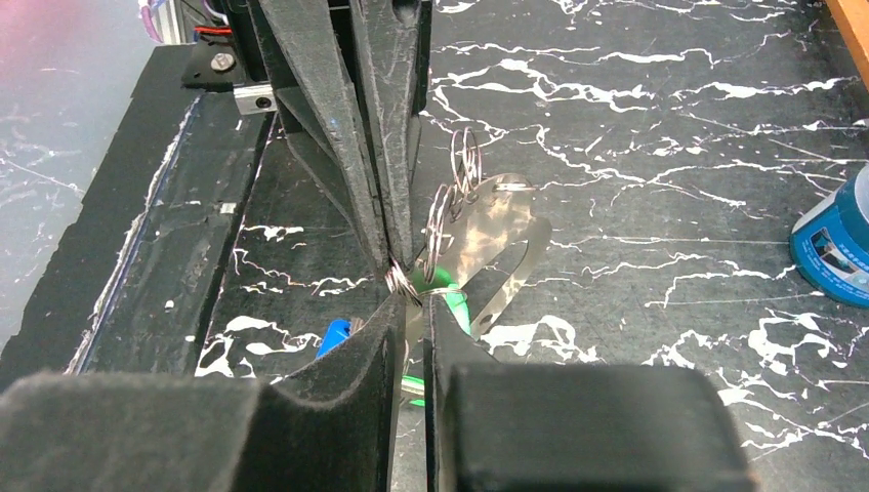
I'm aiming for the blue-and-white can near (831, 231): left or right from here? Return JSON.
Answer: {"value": "right"}
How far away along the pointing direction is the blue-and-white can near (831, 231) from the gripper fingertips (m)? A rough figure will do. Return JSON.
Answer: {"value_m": 0.07}
